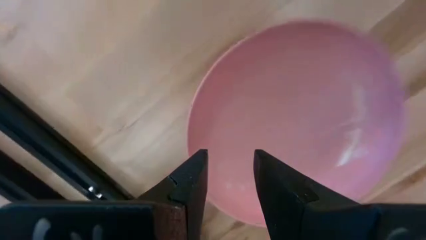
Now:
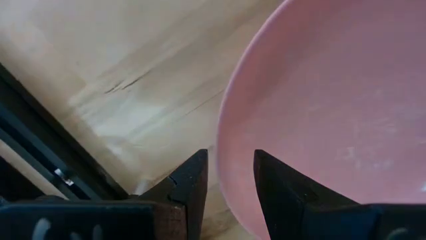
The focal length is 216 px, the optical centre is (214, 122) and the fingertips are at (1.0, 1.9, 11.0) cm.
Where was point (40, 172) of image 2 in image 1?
[79, 190]
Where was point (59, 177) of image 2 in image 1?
[92, 193]
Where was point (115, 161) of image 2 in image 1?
[127, 178]
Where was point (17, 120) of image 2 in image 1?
[63, 157]
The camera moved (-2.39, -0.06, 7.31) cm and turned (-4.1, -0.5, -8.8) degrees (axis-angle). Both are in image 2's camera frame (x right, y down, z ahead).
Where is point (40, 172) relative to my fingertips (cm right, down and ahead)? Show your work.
Match in image 1: (79, 190)
Lens distortion: small
Corrected for the turn = (79, 190) rotated by (4.1, 0.5, 8.8) degrees = (76, 152)
Disparity in x = 76 - 40 = 36 px
Pixels from centre = 76 - 214 = -138 px
Depth = (focal length * move right - pixels from centre * move ahead) / disparity = (216 * (-2.39) - (-138) * 7.31) / 36 = (-516.24 - (-1008.78)) / 36 = 492.54 / 36 = 13.7 cm
Right of the camera ≈ -11.2 cm
Down from the camera ≈ 3.2 cm
From the fingertips = (right, down, depth) - fingertips = (-11.2, 3.2, 13.7) - (1.0, 1.9, 11.0) = (-12.2, 1.3, 2.7) cm
Would closing now pinch that exact spot? no
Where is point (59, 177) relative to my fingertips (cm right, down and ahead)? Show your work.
Match in image 1: (92, 193)
Lens distortion: small
Corrected for the turn = (92, 193) rotated by (4.1, 0.5, 8.8) degrees = (89, 157)
Disparity in x = 89 - 59 = 30 px
Pixels from centre = 89 - 214 = -125 px
Depth = (focal length * move right - pixels from centre * move ahead) / disparity = (216 * (-2.39) - (-125) * 7.31) / 30 = (-516.24 - (-913.75)) / 30 = 397.51 / 30 = 13.3 cm
Right of the camera ≈ -9.7 cm
Down from the camera ≈ 3.4 cm
From the fingertips = (right, down, depth) - fingertips = (-9.7, 3.4, 13.3) - (1.0, 1.9, 11.0) = (-10.7, 1.5, 2.3) cm
Would closing now pinch that exact spot? no
